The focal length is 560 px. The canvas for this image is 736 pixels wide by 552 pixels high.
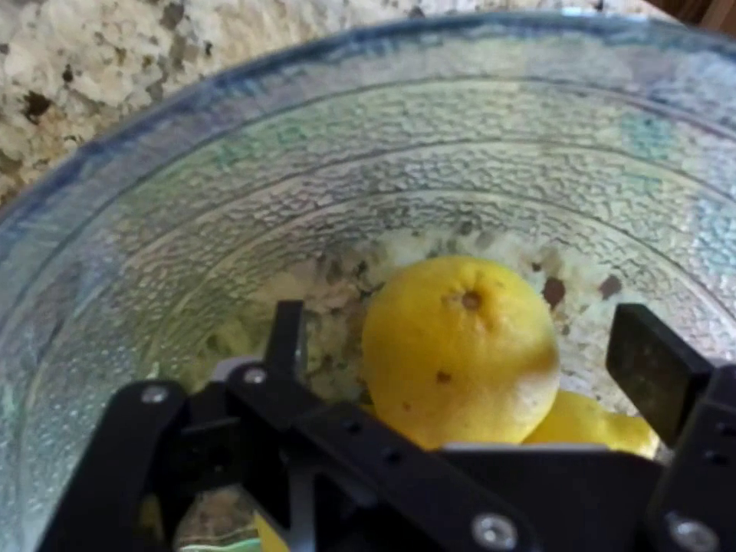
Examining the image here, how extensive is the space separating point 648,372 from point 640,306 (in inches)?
0.80

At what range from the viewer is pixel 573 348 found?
0.22 m

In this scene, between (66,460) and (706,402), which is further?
(66,460)

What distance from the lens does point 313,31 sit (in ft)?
0.63

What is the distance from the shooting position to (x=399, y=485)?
0.256 feet

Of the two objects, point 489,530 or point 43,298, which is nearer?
point 489,530

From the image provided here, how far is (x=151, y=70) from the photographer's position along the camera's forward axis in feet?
0.64

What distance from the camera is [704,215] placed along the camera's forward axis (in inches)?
5.97

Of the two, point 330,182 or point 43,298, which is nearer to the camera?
point 43,298

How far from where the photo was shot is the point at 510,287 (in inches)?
6.10

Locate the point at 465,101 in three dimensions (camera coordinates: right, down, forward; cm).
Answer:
(2.1, -3.8, 12.2)

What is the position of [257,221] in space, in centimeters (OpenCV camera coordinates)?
(-3.1, -1.5, 15.4)

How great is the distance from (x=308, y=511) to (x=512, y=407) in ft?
0.23

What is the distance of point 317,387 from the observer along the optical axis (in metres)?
0.22

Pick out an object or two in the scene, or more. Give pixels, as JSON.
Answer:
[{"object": "glass bowl", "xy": [336, 114]}]

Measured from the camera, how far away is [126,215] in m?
0.12

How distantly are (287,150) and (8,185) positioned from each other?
131 millimetres

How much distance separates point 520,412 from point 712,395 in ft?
0.17
